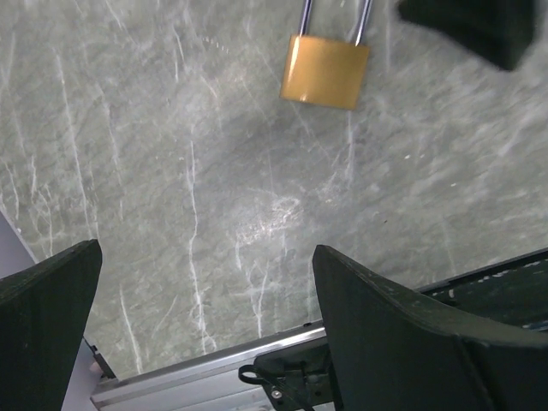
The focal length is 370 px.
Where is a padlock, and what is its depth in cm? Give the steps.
Pixel: (322, 81)
Edge pixels: (290, 42), (367, 57)
Size in the image = sqrt((367 - 290)**2 + (57 - 42)**2) = 78 px
Real size ~ 5.5 cm
Distance from the camera = focal length * real size / size in the image = 370 * 5.5 / 78 = 26.1 cm
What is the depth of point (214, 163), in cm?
31.6
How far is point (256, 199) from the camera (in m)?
0.321
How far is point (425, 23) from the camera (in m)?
0.212
